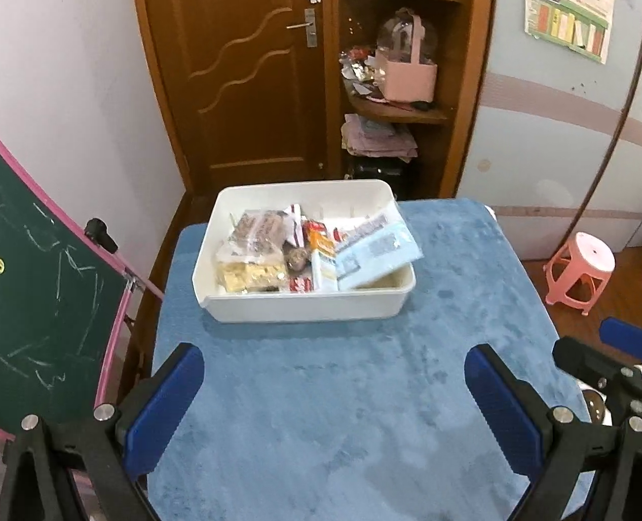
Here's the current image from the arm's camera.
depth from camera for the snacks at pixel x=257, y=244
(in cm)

46.3 cm.

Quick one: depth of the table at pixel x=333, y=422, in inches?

14.5 in.

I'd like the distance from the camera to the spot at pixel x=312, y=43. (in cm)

114.7 cm.

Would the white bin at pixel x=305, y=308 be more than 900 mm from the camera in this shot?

No.

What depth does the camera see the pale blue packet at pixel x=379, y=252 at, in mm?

446 mm.

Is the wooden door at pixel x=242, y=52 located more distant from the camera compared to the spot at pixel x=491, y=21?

Yes.

